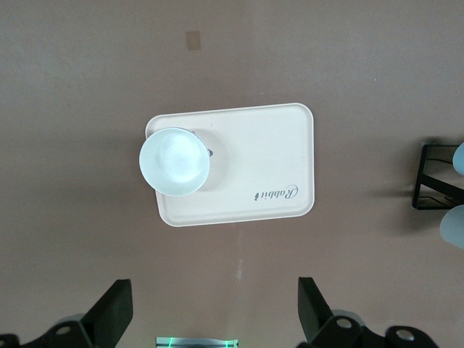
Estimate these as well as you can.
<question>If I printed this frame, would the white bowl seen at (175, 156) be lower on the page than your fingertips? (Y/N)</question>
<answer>N.</answer>
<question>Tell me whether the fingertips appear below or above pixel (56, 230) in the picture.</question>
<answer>Below.</answer>
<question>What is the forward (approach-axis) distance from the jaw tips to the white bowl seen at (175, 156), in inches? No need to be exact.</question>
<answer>Approximately 14 in.</answer>
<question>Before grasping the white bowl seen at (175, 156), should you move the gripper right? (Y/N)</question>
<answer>N</answer>
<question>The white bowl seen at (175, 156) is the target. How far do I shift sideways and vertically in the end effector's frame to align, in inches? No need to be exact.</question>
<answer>Left by 4 in, then up by 3 in.</answer>
